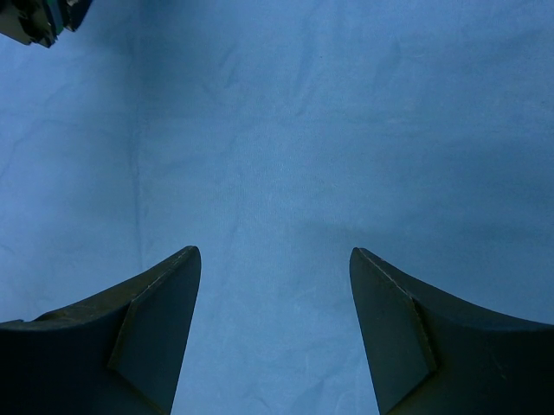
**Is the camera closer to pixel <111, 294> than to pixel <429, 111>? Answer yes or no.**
Yes.

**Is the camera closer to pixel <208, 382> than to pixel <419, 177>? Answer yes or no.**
No.

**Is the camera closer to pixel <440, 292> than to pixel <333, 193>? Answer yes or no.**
Yes.

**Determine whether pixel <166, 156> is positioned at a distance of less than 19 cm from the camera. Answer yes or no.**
No.

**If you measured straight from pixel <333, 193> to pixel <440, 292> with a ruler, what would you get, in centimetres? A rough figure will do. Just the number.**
16

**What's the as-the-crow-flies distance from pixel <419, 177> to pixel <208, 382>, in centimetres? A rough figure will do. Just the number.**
26

